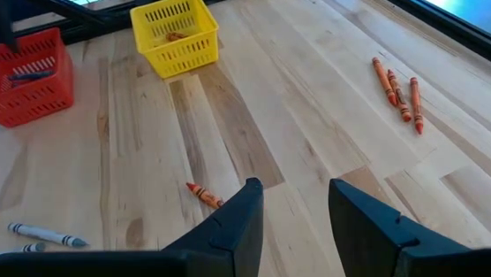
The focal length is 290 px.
From the fingertips, how far forward (along the gripper axis) is the orange crayon at column 200, row 191? Report lengths in cm. Number only.

15.7

How far do I shift left or right to line up with the grey crayon at column 33, row 231? Report lengths in cm.

left 24.6

How far must the jaws travel forward to reach the level of the grey crayon at column 33, row 231? Report lengths in cm. Number only.

13.2

Distance and direction, both horizontal and vertical, from the gripper's aim to the orange crayon at column 200, row 191? Report lengths in cm.

left 8.5, then down 9.3

